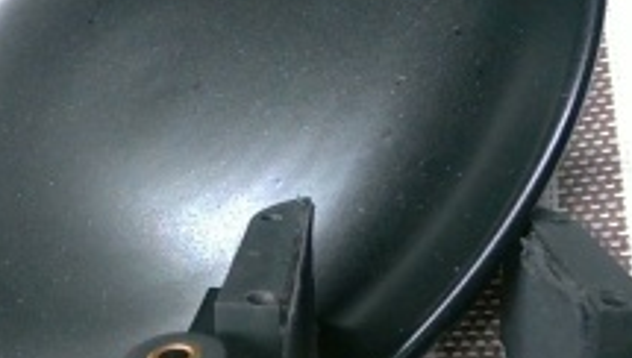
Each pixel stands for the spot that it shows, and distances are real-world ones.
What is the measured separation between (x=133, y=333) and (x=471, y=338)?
6.2cm

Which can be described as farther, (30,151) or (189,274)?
(30,151)

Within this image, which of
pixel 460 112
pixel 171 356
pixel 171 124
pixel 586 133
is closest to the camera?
pixel 171 356

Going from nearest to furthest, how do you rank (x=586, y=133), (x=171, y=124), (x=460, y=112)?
(x=460, y=112) → (x=586, y=133) → (x=171, y=124)

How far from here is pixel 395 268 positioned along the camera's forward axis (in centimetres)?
9.5

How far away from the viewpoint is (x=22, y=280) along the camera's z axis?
143 mm

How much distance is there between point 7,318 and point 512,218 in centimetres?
10.9

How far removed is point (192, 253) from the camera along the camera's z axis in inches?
4.97

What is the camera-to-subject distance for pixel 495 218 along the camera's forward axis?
3.20 inches

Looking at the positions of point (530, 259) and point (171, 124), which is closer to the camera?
point (530, 259)

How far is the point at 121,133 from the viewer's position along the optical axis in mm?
163

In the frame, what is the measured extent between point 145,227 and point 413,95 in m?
0.063

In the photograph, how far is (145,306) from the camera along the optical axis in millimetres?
123

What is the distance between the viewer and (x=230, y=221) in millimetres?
126

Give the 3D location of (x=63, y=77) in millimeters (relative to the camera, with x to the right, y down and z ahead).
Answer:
(-70, -28, 183)

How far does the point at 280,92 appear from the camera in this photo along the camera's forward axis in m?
0.141

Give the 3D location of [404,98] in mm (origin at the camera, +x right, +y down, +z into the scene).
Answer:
(16, -15, 117)

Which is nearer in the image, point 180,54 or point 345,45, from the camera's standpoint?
point 345,45

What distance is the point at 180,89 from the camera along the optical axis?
6.37 inches

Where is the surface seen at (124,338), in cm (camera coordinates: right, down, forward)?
(-3.5, 3.0, 12.0)

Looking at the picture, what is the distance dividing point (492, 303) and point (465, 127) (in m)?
0.029

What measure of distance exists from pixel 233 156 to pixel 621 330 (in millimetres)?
91

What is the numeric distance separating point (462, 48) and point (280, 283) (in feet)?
0.191
